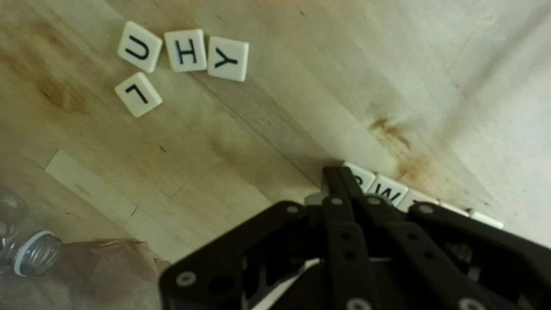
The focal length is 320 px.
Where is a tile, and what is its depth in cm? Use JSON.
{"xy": [140, 44], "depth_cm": 15.5}
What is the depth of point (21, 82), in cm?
17.8
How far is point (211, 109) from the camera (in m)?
0.170
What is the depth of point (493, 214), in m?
0.174
